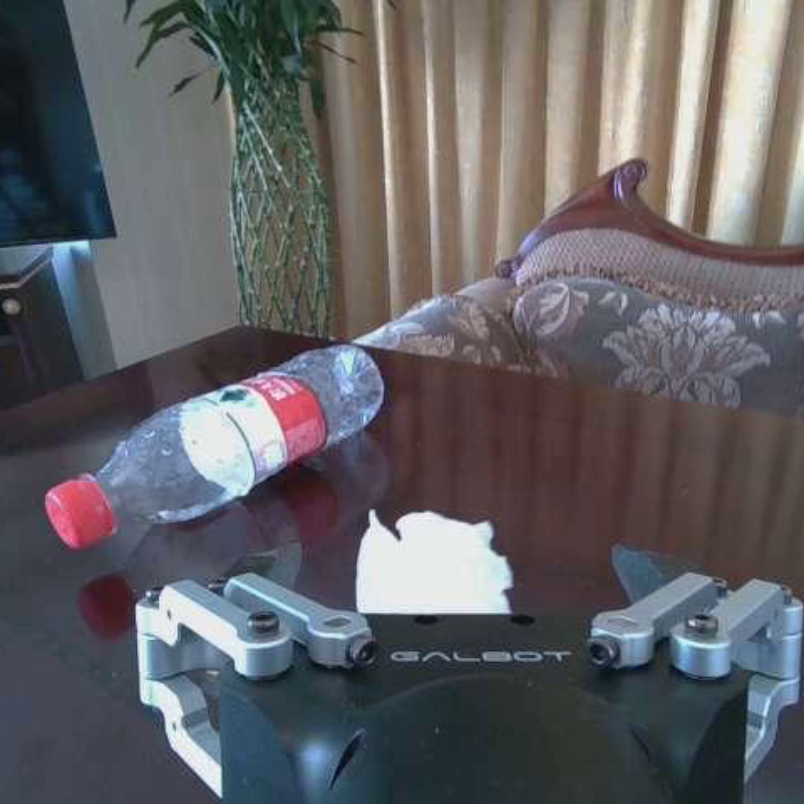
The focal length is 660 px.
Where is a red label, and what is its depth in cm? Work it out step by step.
Position in the image: (293, 402)
Endpoints: (269, 375), (316, 451)
Size in pixels = √((316 - 269)² + (451 - 375)²) = 89 px
Physical size ≈ 5.3 cm
Depth = focal length × physical size / size in pixels = 660 × 5.3 / 89 = 39.3 cm
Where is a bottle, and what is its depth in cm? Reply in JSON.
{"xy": [196, 456], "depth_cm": 34.2}
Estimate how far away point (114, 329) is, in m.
2.478
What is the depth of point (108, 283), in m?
2.419
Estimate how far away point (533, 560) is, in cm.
31.8
